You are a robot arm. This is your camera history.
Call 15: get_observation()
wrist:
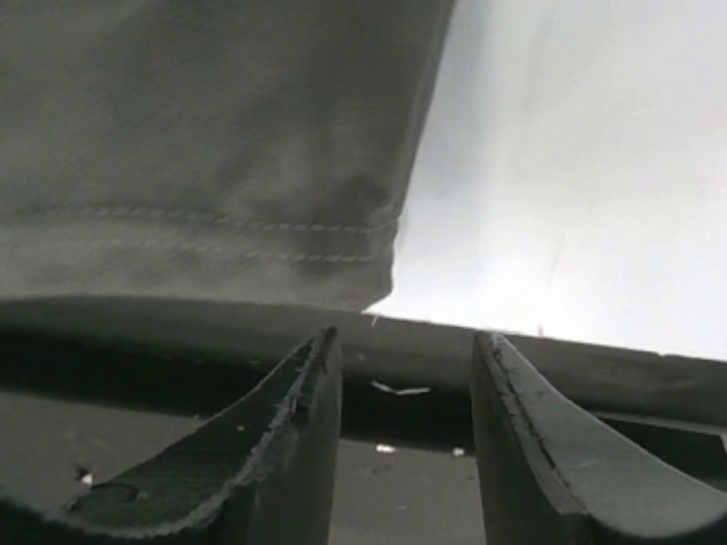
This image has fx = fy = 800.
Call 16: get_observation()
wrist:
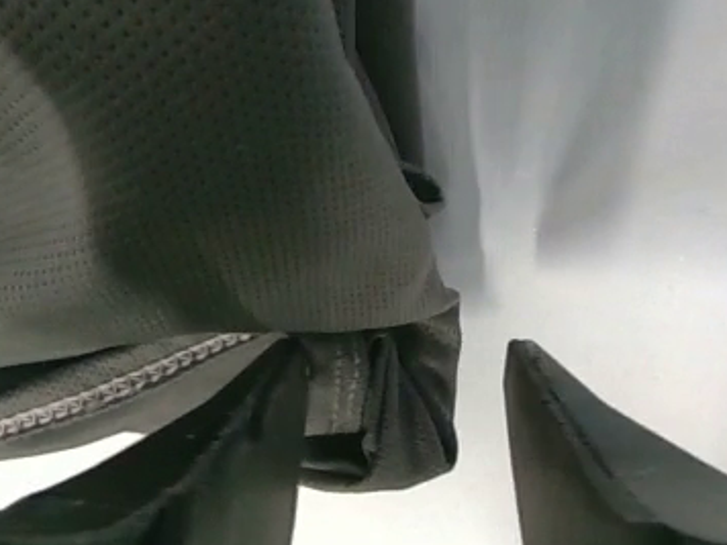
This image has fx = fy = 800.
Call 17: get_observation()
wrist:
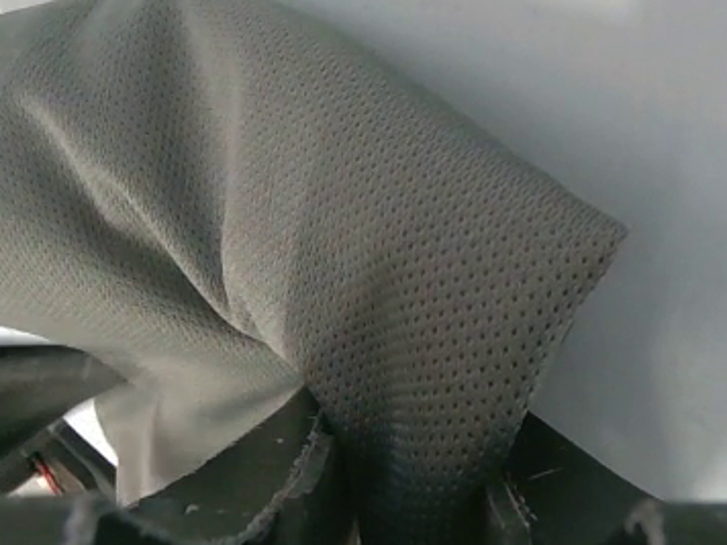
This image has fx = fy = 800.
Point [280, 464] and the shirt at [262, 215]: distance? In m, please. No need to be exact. 0.04
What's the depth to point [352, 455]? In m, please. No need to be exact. 0.11
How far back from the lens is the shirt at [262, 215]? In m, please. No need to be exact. 0.12
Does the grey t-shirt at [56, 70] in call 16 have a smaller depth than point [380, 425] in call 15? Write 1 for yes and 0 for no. 1
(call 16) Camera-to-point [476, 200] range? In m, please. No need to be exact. 0.16
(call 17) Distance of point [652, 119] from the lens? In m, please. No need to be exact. 0.09
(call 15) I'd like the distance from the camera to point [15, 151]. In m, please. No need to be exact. 0.14
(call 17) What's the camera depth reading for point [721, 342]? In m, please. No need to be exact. 0.10
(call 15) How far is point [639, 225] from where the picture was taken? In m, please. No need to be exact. 0.18
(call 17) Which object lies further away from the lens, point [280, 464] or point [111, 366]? point [111, 366]
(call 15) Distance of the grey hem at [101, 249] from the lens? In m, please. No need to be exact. 0.16
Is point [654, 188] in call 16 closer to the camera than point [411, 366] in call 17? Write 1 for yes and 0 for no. 0
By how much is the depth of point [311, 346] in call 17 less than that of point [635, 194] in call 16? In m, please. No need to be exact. 0.03
